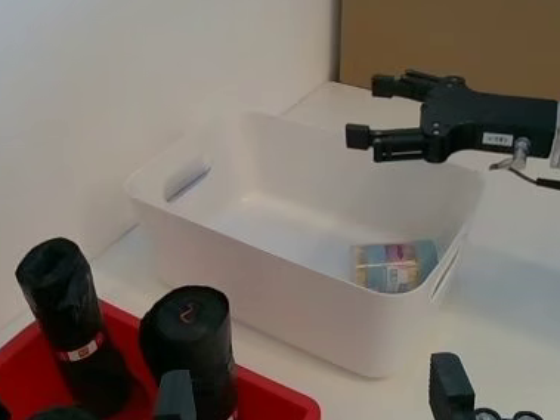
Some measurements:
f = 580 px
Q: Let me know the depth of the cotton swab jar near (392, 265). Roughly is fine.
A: 527 mm.
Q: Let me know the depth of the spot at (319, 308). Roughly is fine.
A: 466 mm.
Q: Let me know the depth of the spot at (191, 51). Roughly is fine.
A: 669 mm.
